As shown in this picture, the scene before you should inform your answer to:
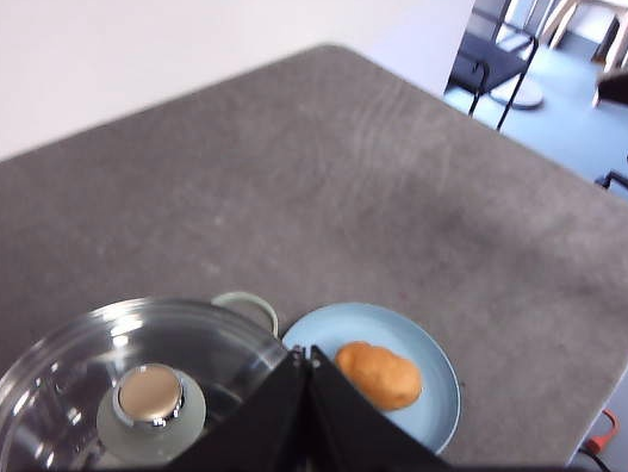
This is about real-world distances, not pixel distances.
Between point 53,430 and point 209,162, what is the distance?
49.9 centimetres

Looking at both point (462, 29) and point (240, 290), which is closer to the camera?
point (240, 290)

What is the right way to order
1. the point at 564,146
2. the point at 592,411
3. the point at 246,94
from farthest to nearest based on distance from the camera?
the point at 564,146 > the point at 246,94 > the point at 592,411

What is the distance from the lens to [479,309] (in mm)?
702

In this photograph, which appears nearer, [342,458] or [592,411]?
[342,458]

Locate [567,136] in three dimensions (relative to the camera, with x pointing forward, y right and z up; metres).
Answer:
(2.691, 1.237, 0.484)

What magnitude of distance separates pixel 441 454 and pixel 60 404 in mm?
370

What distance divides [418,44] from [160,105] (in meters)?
0.875

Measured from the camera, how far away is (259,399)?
100 millimetres

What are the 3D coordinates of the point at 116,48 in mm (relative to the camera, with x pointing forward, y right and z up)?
(824, -298, 282)

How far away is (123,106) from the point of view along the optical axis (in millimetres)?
898

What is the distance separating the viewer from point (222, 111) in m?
0.949

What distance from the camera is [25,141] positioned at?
799mm

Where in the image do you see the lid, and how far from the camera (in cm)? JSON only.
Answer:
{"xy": [136, 398], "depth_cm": 34.7}

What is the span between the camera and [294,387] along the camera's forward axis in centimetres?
10.5

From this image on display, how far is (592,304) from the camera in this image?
2.421ft

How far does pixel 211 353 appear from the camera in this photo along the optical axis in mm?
473

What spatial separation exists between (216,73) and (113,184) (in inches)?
13.60
